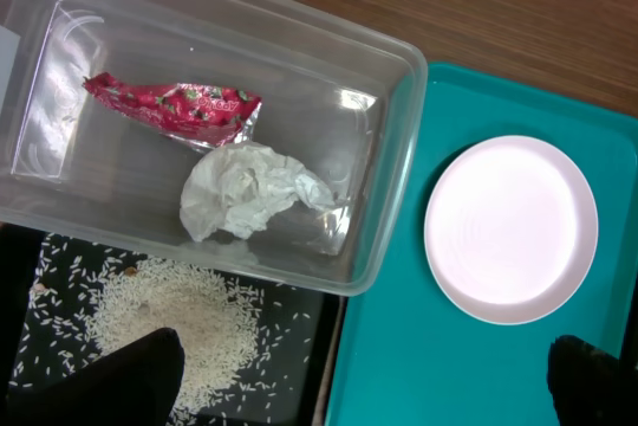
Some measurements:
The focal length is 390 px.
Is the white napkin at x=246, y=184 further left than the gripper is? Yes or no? yes
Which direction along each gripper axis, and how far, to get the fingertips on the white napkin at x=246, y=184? 10.3 centimetres left / 4.8 centimetres down / 23.1 centimetres forward
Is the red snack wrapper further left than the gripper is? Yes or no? yes
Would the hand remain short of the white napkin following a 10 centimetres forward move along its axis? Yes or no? yes
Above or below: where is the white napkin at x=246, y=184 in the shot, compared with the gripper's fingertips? above
